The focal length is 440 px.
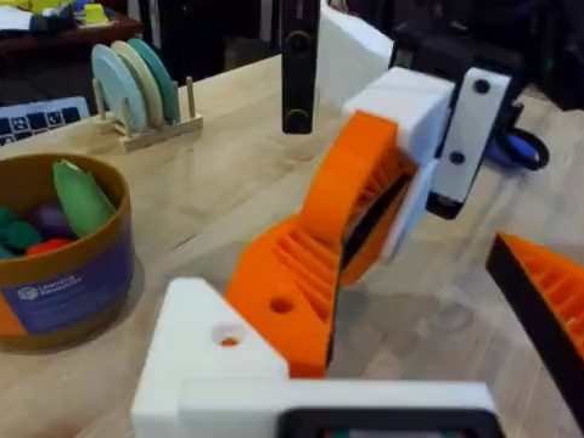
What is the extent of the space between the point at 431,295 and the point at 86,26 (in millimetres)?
1417

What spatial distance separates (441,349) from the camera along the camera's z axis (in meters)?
0.36

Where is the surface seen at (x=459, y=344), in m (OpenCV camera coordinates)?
(0.137, 0.103, 0.365)

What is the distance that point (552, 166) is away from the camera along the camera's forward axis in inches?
25.28

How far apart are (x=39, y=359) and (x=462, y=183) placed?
31.3cm

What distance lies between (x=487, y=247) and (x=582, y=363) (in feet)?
1.27

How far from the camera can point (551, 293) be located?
13.3 cm

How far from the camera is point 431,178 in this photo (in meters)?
0.24

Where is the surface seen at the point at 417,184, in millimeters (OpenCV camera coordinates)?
(65, -18, 229)

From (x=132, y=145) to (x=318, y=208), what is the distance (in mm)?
469

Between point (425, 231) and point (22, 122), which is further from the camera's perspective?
point (22, 122)

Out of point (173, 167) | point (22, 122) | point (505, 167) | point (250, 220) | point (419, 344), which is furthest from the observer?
point (22, 122)

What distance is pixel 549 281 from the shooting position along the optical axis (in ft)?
0.45

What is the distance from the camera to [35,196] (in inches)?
14.78

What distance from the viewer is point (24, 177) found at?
14.37 inches

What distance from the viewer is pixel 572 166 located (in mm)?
647

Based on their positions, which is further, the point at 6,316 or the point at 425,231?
the point at 425,231

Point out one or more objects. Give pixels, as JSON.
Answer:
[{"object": "block", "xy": [206, 365]}]
